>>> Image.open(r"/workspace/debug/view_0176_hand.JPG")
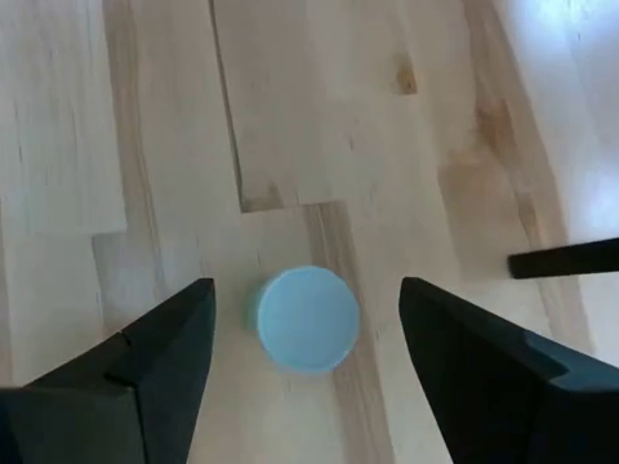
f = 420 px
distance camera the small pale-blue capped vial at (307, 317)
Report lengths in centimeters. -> 10.5 cm
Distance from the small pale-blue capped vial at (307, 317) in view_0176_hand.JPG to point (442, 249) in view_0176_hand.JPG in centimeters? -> 9.9 cm
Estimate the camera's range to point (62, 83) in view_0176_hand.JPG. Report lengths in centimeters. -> 16.0 cm
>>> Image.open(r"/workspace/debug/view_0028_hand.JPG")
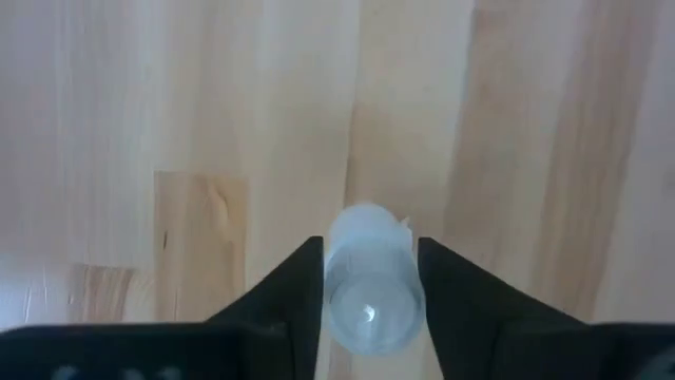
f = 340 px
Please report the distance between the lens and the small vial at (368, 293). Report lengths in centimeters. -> 9.8 cm
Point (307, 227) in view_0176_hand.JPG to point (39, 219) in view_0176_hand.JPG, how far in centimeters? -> 10.2 cm
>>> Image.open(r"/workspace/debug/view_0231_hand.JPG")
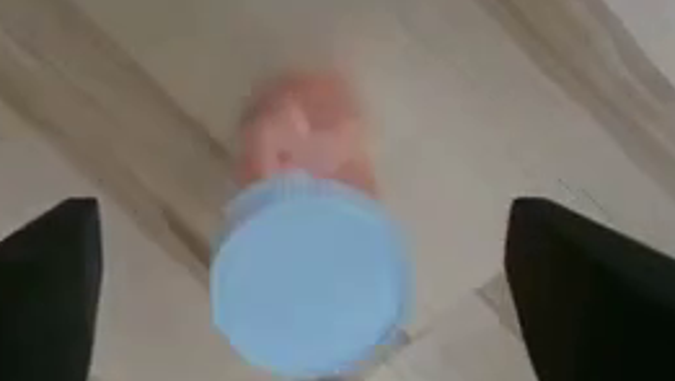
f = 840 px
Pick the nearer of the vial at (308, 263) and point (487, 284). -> The vial at (308, 263)
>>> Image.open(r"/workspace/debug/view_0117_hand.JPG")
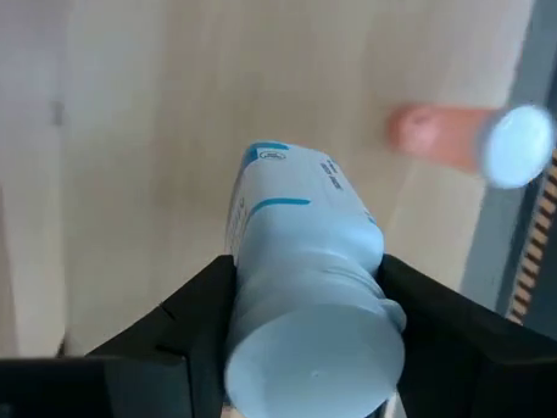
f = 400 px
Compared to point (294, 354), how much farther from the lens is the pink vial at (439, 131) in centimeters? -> 8.1 cm
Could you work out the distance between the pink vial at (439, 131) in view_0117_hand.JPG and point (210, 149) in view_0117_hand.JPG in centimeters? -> 9.2 cm
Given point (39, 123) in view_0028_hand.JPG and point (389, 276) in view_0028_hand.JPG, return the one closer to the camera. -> Point (389, 276) in view_0028_hand.JPG
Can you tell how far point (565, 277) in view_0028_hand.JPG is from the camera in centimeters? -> 16.2 cm
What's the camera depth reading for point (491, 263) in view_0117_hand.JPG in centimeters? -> 146.8 cm
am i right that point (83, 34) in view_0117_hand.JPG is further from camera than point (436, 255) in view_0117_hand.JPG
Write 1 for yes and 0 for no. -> 0
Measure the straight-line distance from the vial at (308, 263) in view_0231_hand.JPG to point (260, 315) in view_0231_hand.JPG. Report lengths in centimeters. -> 1.0 cm
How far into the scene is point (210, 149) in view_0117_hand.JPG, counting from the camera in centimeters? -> 16.6 cm
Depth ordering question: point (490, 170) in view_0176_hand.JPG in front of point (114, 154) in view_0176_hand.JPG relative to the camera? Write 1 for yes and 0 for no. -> 0
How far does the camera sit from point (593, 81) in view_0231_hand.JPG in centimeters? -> 16.7 cm
